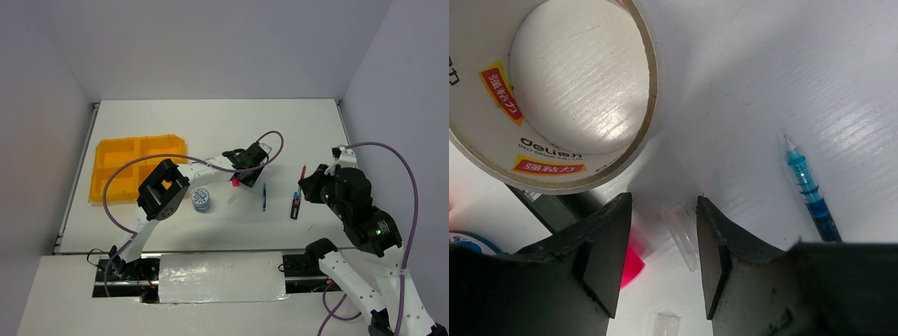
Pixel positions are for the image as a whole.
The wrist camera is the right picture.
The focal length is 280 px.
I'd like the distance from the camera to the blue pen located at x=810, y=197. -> 5.5 in
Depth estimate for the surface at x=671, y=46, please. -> 5.1 in
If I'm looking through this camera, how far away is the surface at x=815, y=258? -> 1.3 in
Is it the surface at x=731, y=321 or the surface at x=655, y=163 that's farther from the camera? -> the surface at x=655, y=163
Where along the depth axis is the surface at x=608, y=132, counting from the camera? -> 5.6 in
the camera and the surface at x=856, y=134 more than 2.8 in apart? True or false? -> true
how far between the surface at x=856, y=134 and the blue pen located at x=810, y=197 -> 1.5 in
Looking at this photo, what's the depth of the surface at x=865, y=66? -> 5.0 in
